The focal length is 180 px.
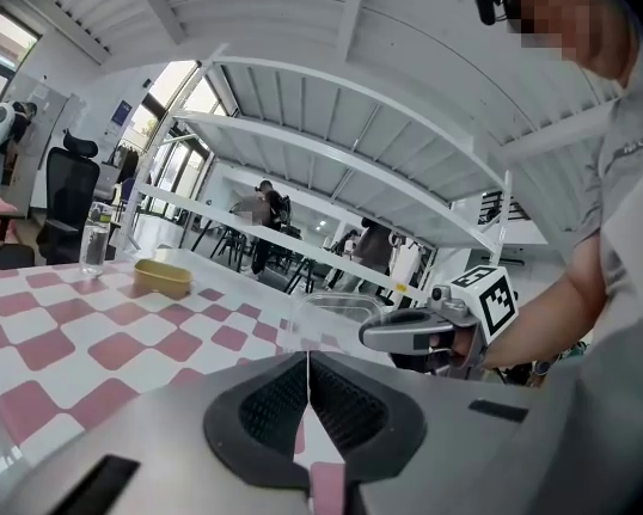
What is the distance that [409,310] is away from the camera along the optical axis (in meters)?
0.238

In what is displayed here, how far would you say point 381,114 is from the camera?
846 mm

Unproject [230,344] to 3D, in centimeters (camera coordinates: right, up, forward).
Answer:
(-19.2, -18.5, 32.9)

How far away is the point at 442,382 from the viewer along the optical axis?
5.7cm

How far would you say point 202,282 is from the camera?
22.73 inches

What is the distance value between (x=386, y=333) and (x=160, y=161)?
6047mm

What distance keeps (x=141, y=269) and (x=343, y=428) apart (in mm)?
624

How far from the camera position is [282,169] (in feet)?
3.679

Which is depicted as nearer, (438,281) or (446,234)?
(446,234)

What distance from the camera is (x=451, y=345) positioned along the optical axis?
17.2 centimetres

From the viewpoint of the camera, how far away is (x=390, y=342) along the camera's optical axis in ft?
0.599

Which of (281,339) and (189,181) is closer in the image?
(281,339)

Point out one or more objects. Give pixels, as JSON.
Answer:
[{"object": "clear plastic container", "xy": [326, 318]}]

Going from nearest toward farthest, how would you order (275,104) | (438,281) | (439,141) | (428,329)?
(428,329) < (439,141) < (275,104) < (438,281)

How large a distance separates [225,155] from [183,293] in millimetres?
1149

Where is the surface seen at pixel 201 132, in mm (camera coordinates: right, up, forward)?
(-687, 751, 814)

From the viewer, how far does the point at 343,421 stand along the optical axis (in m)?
0.067

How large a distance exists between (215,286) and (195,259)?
2.041 feet
